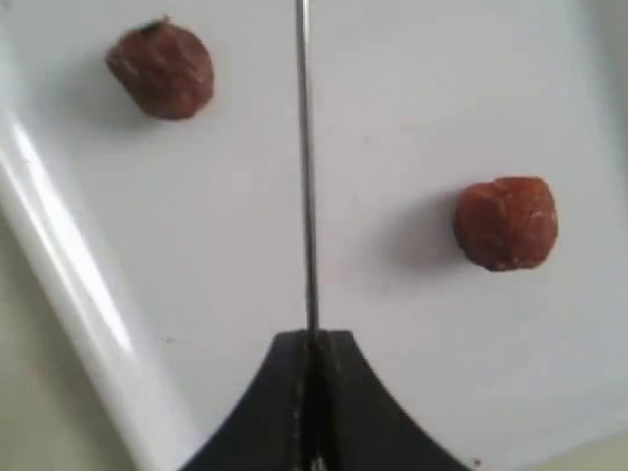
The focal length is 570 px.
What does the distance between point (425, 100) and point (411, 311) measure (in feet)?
0.22

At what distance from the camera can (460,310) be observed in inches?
7.30

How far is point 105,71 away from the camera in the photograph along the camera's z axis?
0.534ft

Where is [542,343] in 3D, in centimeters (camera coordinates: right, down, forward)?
(7.4, 3.5, 19.0)

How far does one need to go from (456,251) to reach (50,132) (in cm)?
12.7

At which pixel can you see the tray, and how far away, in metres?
(423, 72), 0.169 metres

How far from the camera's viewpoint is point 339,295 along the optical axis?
18.2 cm

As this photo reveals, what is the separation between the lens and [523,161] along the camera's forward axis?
0.18 m

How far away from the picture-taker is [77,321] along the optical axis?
0.17 meters

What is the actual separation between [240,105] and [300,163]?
0.080 ft

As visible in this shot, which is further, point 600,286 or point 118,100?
point 600,286

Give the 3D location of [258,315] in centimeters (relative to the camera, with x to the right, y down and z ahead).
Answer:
(-1.8, 2.5, 18.1)

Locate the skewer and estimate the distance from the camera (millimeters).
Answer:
(304, 142), 170 millimeters

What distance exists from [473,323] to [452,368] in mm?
17

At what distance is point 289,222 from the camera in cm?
17.6

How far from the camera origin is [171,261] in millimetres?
176

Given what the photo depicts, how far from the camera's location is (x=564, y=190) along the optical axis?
18.0cm

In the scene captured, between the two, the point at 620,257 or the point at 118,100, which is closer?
the point at 118,100
